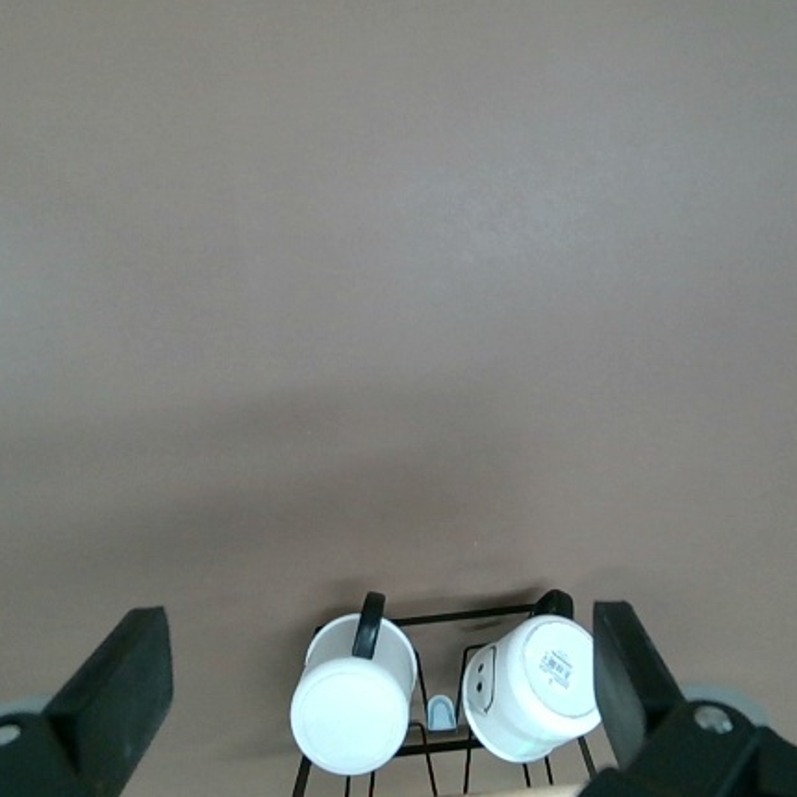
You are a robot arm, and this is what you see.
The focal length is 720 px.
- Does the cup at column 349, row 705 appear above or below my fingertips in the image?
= below
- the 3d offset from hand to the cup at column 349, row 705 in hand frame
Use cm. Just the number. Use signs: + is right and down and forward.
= (-4.6, 23.6, 33.2)
